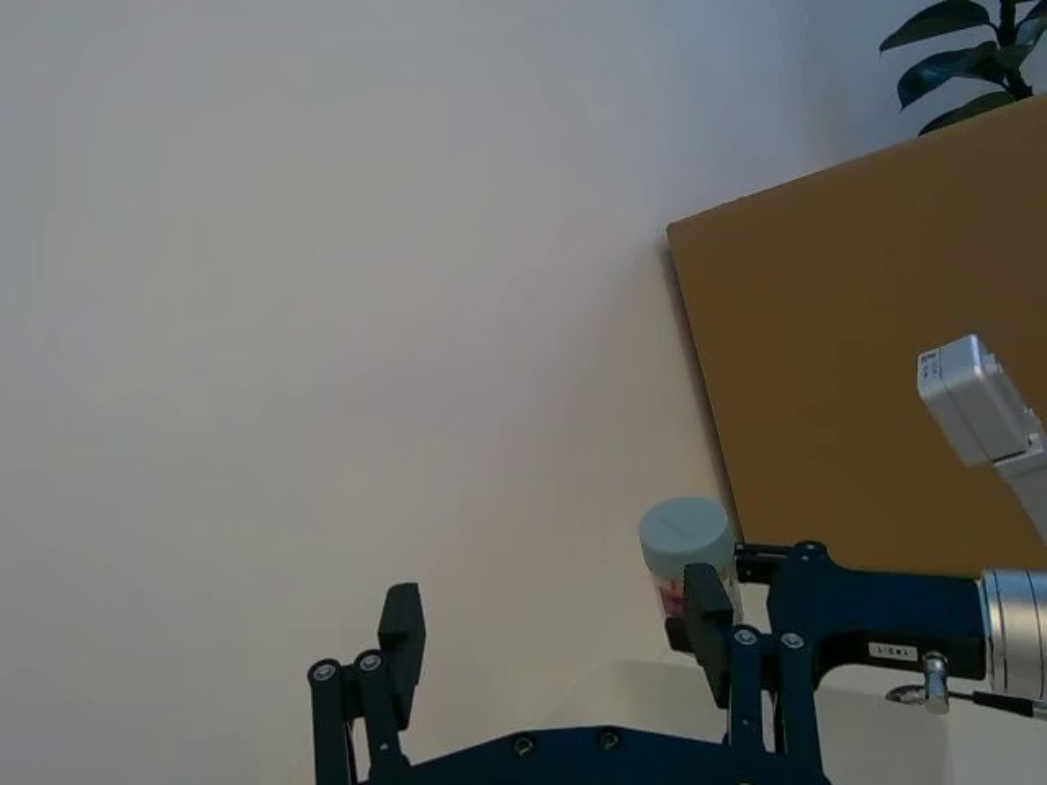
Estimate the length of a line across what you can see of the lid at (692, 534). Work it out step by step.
Real span ~ 5.0 cm
Edge pixels: (643, 549), (731, 523)
Apparent span = sqrt((731 - 643)**2 + (549 - 523)**2) = 92 px
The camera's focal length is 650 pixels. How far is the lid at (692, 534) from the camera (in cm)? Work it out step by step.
Depth = focal length * real span / apparent span = 650 * 5.0 / 92 = 35.3 cm
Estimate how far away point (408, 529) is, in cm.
55.5
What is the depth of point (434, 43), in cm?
59.7
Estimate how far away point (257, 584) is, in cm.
45.9
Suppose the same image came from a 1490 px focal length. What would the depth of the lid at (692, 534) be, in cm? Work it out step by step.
Depth = focal length * real span / apparent span = 1490 * 5.0 / 92 = 81.0 cm
